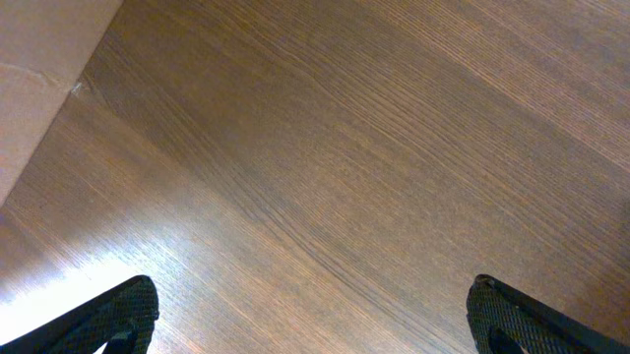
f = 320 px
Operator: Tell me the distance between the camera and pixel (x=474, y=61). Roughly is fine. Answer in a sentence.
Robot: From where the picture was taken, pixel (x=474, y=61) is about 0.34 m away.
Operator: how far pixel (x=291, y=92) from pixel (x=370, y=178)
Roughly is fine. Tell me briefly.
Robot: From pixel (x=291, y=92) to pixel (x=370, y=178) it is 0.14 m.
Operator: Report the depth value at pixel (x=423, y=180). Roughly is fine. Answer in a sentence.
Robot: The distance between the camera and pixel (x=423, y=180) comes out to 0.35 m.
